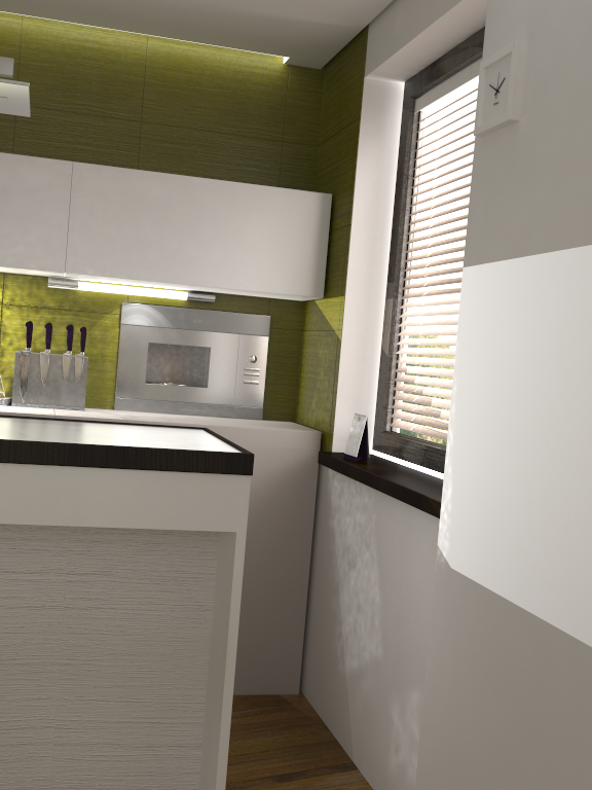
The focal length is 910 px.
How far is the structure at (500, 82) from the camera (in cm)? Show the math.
Endpoints: (522, 41), (477, 135)
Actual span ≈ 24.9 cm
Span in the image = √((522 - 477)² + (135 - 41)²) = 104 px
Distance from the camera = focal length × actual span / span in the image = 910 × 24.9 / 104 = 217.9 cm
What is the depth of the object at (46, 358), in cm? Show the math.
Endpoints: (48, 322), (42, 385)
Actual span ≈ 25.6 cm
Span in the image = √((48 - 42)² + (385 - 322)²) = 63 px
Distance from the camera = focal length × actual span / span in the image = 910 × 25.6 / 63 = 369.8 cm
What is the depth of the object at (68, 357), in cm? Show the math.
Endpoints: (70, 324), (64, 381)
Actual span ≈ 23.5 cm
Span in the image = √((70 - 64)² + (381 - 324)²) = 57 px
Distance from the camera = focal length × actual span / span in the image = 910 × 23.5 / 57 = 375.2 cm
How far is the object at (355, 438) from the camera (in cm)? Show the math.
Endpoints: (365, 415), (354, 461)
Actual span ≈ 17.5 cm
Span in the image = √((365 - 354)² + (461 - 415)²) = 47 px
Distance from the camera = focal length × actual span / span in the image = 910 × 17.5 / 47 = 338.8 cm
